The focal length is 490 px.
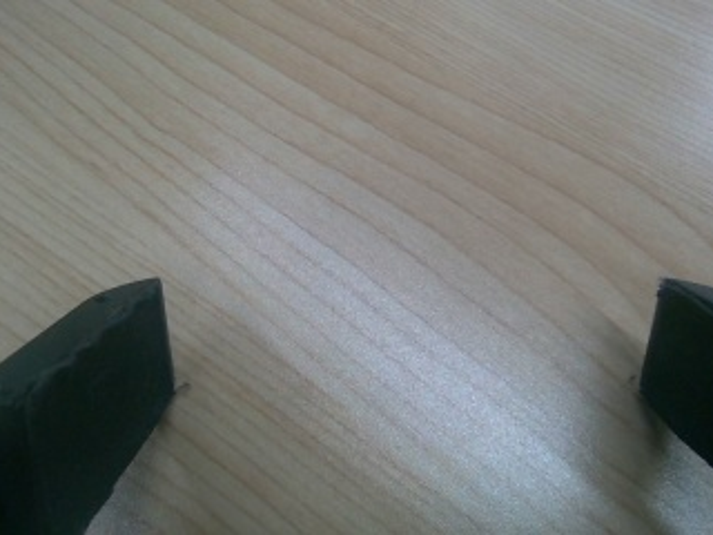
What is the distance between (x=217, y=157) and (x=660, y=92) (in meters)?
0.120

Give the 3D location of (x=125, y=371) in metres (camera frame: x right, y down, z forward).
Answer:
(-0.033, 0.015, 0.071)

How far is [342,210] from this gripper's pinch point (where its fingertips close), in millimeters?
24

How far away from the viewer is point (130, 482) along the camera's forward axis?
0.294 feet

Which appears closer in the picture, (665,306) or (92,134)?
(665,306)

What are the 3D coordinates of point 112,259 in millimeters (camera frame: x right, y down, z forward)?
(-55, -2, 110)

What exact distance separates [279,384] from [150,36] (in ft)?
0.368

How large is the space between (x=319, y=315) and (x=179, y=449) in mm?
37

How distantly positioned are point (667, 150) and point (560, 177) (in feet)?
0.099

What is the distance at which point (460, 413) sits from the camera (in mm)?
94

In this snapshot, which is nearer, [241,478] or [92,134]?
[241,478]

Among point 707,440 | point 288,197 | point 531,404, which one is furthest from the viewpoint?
point 288,197

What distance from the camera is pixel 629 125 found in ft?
0.411

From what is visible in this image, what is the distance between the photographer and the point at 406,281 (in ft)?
0.350

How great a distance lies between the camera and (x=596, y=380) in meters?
0.096

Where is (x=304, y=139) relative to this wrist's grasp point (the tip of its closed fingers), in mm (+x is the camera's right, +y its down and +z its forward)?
(-24, -39, 13)

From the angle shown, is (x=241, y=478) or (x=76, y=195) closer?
(x=241, y=478)

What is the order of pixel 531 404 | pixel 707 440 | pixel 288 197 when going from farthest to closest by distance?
pixel 288 197 → pixel 531 404 → pixel 707 440

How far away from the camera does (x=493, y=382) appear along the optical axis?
96 mm

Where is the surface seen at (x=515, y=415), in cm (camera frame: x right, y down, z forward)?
(3.1, 2.9, 9.4)

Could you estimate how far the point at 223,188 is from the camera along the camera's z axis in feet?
0.388

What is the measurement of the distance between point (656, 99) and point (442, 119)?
5.9 centimetres

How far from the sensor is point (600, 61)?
13.6 centimetres

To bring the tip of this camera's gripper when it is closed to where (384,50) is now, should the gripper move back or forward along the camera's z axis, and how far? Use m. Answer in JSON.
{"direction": "forward", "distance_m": 0.027}

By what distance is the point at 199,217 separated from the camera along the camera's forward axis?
4.52 inches

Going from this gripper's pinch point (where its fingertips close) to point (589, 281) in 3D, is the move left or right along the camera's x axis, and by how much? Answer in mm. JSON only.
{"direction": "right", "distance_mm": 41}
